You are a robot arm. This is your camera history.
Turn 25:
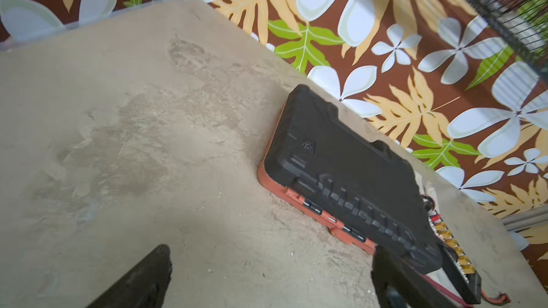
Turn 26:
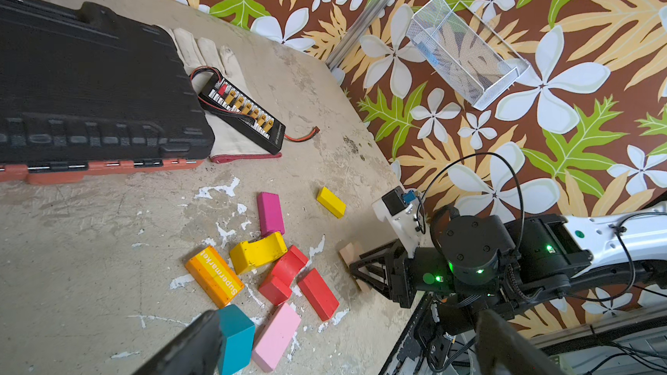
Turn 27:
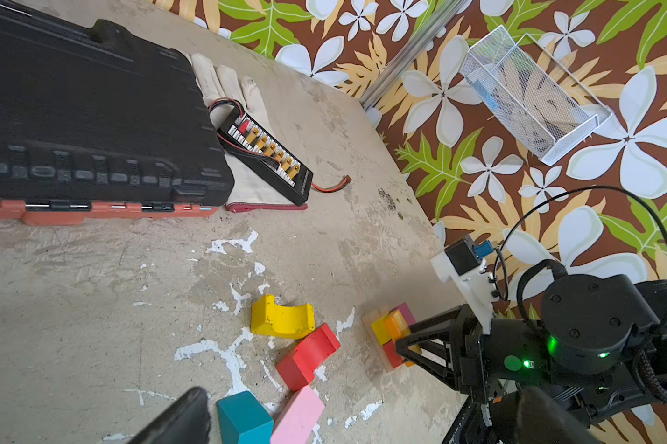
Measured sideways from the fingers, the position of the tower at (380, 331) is 2.6 centimetres to the right.
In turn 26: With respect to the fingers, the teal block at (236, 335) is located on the left.
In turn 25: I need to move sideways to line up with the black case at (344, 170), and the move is 9.8 centimetres to the right.
